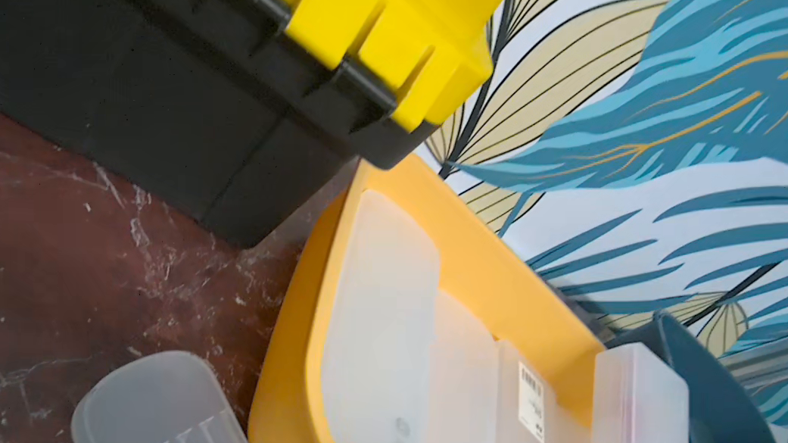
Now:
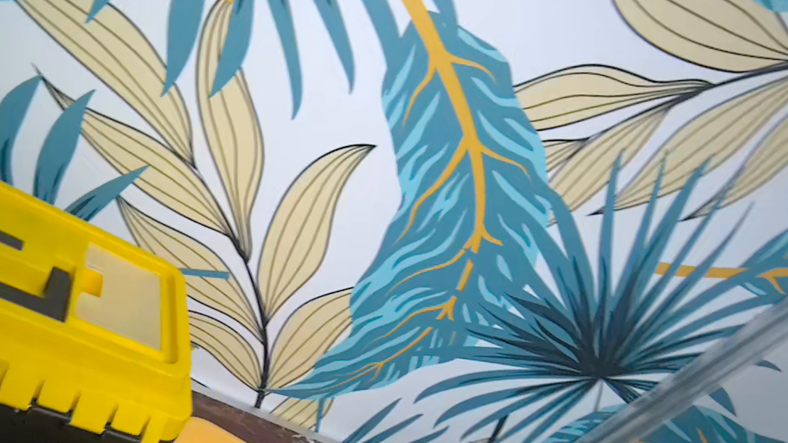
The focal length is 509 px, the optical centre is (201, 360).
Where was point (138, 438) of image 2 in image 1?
[394, 97]
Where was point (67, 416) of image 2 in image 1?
[286, 8]
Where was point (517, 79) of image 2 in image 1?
out of view
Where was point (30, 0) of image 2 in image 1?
out of view
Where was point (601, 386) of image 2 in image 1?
out of view
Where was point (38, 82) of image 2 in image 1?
out of view
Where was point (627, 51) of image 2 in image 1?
out of view
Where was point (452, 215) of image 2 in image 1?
out of view
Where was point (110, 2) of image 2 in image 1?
out of view
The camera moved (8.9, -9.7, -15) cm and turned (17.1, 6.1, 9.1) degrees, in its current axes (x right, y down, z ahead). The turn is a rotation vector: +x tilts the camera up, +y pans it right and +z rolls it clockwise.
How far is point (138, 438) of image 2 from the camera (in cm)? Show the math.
In image 1: (394, 97)
Lens distortion: small, but non-square pixels can throw off triangulation
Depth by eye ≈ 37.9 cm
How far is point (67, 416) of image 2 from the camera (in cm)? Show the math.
In image 1: (286, 8)
Lens distortion: small, but non-square pixels can throw off triangulation
Depth by eye ≈ 35.9 cm
